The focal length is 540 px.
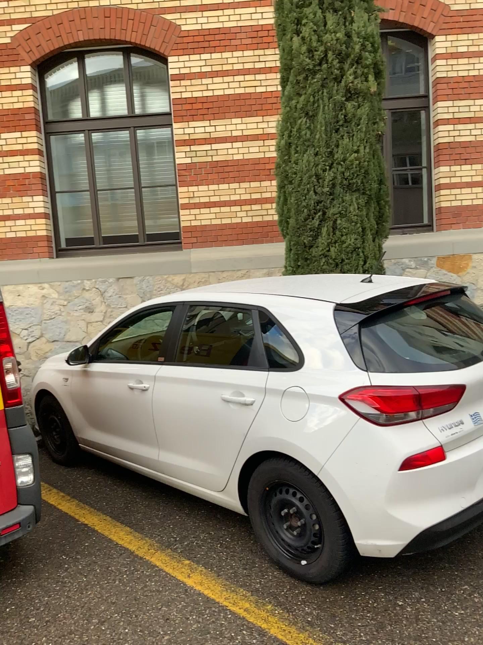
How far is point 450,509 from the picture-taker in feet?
7.62

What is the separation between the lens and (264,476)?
276 centimetres

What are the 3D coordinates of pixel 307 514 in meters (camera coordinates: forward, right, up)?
(2.59, 0.32, -0.96)

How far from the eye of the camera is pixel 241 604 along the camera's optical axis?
251 cm

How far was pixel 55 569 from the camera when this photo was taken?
2.94 m

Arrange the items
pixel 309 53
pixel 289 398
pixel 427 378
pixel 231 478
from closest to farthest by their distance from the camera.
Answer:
pixel 427 378, pixel 289 398, pixel 231 478, pixel 309 53

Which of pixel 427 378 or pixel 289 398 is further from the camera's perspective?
pixel 289 398

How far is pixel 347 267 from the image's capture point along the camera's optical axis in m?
4.93

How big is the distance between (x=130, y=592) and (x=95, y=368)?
5.57 feet

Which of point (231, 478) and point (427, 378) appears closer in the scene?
point (427, 378)

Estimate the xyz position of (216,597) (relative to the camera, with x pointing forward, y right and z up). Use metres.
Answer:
(2.58, -0.12, -1.35)

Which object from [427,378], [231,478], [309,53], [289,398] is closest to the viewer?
[427,378]

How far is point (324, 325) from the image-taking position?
8.75 feet

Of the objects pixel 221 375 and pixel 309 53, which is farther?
pixel 309 53

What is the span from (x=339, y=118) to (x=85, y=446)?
140 inches

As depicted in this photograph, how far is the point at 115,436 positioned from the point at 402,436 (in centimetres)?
228

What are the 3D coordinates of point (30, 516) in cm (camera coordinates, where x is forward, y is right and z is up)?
(281, -110, -105)

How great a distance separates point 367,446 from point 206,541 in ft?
4.21

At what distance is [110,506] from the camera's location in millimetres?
3635

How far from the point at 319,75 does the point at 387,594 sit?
161 inches

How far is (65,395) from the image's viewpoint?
14.3 feet

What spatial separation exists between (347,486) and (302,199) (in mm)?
3145

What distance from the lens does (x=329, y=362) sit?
8.43ft
